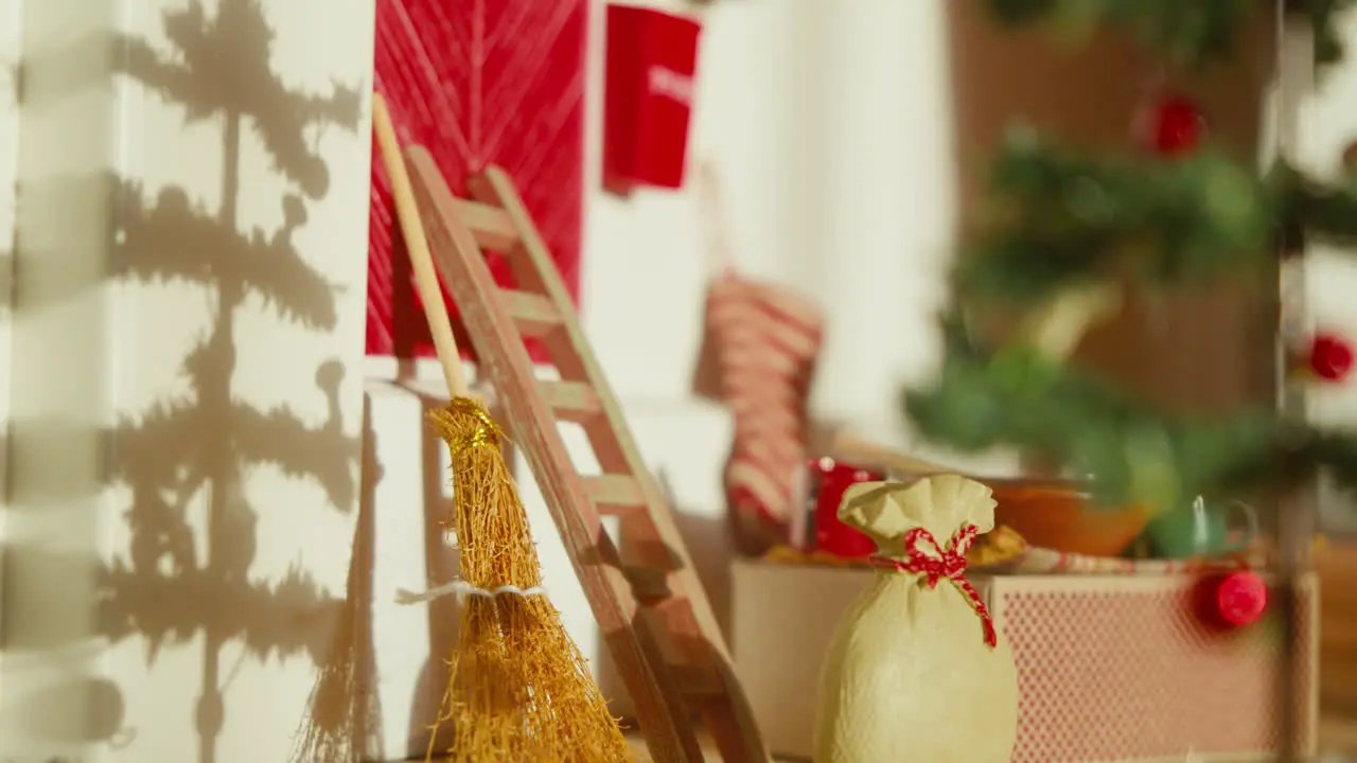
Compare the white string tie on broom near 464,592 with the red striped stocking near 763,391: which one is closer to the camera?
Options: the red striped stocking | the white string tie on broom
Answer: the white string tie on broom
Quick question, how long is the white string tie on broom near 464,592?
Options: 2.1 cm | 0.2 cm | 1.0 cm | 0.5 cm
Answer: 2.1 cm
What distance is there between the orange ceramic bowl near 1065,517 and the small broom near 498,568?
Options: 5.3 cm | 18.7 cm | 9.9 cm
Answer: 9.9 cm
